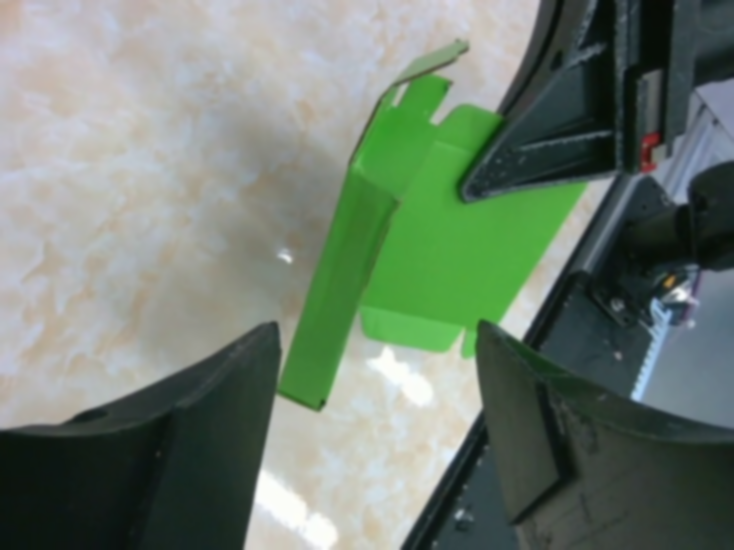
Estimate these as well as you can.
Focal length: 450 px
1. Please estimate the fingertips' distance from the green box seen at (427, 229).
~122 mm
